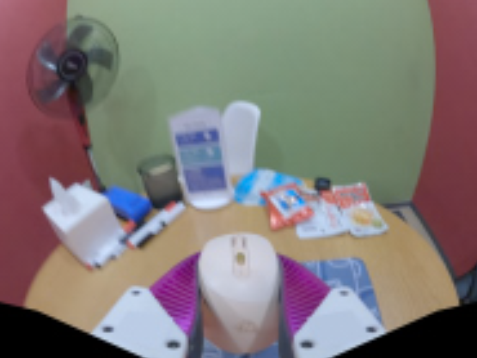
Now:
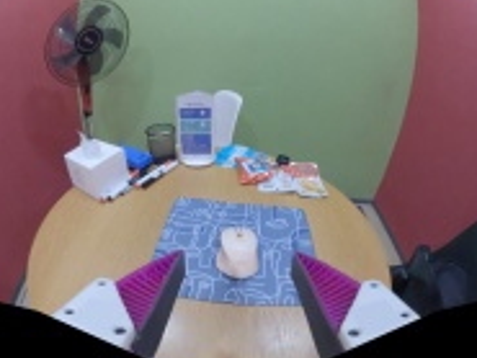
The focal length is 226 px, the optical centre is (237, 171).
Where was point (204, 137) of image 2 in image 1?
[215, 169]
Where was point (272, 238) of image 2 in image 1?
hidden
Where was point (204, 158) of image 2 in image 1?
[219, 195]
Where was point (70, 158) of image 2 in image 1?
[47, 213]
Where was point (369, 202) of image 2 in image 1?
[408, 204]
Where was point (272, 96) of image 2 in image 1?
[292, 103]
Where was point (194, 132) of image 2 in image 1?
[200, 164]
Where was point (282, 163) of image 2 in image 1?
[322, 189]
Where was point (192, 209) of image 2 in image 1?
hidden
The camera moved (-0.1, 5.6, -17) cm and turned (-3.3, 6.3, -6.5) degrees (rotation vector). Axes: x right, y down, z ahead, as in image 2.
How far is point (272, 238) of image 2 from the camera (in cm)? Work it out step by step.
In image 1: hidden, so can't triangulate
Depth by eye ≈ 43.1 cm
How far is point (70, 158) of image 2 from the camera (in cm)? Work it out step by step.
In image 1: (47, 213)
Lens distortion: too large to triangulate
Depth by eye ≈ 45.4 cm
